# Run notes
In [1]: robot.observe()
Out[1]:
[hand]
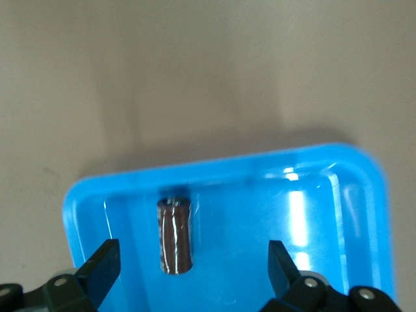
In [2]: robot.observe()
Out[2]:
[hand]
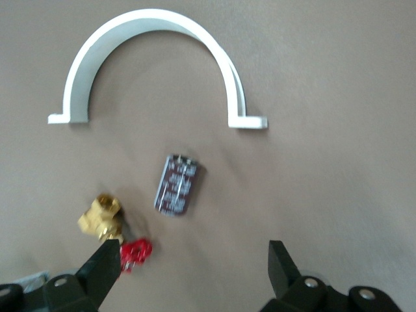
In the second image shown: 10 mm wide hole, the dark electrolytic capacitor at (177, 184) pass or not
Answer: No
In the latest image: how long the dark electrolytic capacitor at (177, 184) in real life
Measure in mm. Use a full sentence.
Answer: Measured along its longest side, the dark electrolytic capacitor at (177, 184) is about 51 mm.
